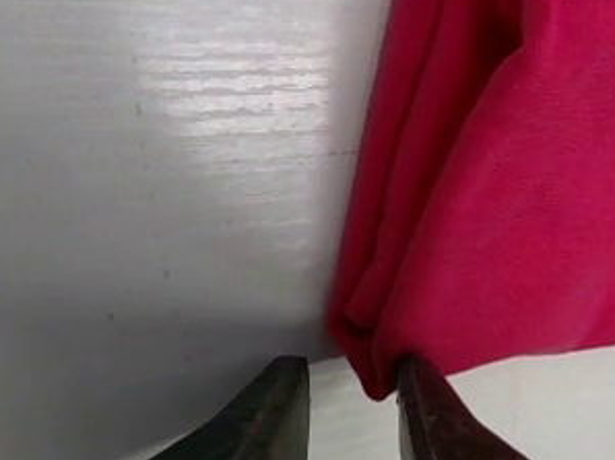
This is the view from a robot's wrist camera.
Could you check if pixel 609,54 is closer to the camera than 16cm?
yep
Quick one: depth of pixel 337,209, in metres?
It's about 0.138m away.
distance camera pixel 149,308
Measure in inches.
Estimated at 5.1in.
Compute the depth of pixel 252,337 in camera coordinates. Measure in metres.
I'd say 0.141m.
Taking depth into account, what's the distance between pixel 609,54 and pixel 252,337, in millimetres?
Estimated: 75mm.
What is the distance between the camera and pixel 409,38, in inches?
Roughly 4.9in.
